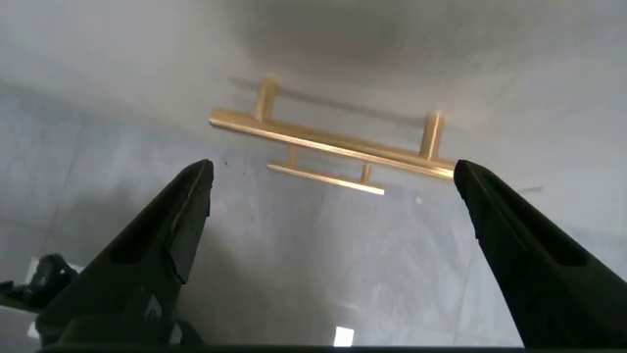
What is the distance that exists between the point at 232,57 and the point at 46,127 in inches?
25.02

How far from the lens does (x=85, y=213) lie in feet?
1.914

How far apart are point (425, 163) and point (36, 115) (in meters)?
0.737

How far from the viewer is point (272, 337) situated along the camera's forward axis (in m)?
0.560

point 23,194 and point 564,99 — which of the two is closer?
point 564,99

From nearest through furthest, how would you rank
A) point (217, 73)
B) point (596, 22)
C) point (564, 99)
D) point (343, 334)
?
point (596, 22) → point (564, 99) → point (217, 73) → point (343, 334)

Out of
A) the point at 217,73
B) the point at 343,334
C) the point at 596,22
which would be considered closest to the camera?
the point at 596,22

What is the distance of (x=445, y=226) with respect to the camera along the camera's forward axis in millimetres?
586

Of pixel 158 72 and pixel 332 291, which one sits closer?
pixel 158 72

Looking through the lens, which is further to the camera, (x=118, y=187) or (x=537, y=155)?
(x=118, y=187)

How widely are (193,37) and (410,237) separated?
1.691 ft

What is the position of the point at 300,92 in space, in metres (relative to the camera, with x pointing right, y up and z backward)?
(-0.007, 0.051, -0.198)

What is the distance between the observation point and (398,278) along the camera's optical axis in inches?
22.34

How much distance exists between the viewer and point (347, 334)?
55.3 centimetres

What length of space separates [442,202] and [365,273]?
193mm

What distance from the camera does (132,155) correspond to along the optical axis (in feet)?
1.951

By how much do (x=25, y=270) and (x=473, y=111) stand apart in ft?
2.475

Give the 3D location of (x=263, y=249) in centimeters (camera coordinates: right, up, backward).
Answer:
(-8.8, -13.3, -57.1)

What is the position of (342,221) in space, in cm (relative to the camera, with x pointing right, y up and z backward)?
(5.4, -8.3, -57.9)

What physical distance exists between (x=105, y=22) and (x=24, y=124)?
24.89 inches

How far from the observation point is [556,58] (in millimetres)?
120

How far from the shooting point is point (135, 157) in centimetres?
59.4

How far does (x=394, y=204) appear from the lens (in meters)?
0.590
